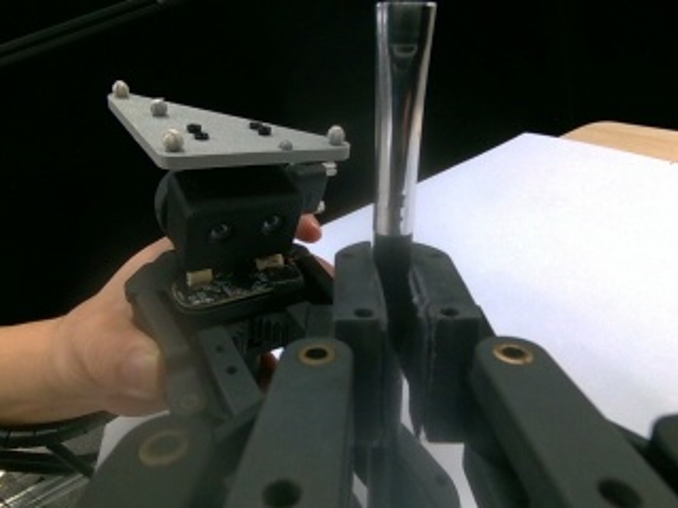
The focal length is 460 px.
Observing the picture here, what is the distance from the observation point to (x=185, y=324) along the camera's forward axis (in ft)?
0.51

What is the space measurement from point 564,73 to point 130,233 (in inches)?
51.52

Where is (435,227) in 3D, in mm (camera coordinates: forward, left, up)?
(428, -90, 25)

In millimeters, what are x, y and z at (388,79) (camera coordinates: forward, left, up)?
(83, -9, 31)

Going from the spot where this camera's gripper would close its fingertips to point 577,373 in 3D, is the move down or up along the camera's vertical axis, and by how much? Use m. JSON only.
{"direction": "down", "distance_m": 0.057}

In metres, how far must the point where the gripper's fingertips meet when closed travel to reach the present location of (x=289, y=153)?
0.07

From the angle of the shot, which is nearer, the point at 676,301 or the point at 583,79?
the point at 676,301

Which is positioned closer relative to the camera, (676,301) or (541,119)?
(676,301)

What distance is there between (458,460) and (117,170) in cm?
108.6

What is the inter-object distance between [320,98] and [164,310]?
1135mm

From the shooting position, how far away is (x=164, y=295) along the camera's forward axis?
16.5cm

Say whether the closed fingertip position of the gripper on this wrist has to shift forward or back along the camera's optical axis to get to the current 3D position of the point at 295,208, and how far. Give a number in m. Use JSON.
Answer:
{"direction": "forward", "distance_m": 0.064}

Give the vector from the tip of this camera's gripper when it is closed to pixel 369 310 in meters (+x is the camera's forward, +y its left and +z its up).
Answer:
(-0.033, 0.006, -0.003)

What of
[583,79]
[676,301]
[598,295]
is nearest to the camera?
[676,301]

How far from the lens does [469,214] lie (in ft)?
1.40

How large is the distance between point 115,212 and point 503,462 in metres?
1.20

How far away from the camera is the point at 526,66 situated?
1361 mm

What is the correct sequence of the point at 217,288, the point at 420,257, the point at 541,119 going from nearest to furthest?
the point at 420,257 → the point at 217,288 → the point at 541,119

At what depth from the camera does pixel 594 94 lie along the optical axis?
1.30m

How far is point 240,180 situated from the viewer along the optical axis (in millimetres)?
168

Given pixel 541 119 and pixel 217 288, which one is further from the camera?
pixel 541 119

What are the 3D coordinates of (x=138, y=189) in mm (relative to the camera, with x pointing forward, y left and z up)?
(1111, 479, 155)

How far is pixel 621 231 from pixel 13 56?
114.6 cm

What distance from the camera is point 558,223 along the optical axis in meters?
0.36

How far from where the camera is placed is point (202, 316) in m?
0.16

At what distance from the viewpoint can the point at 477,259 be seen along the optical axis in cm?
36.1
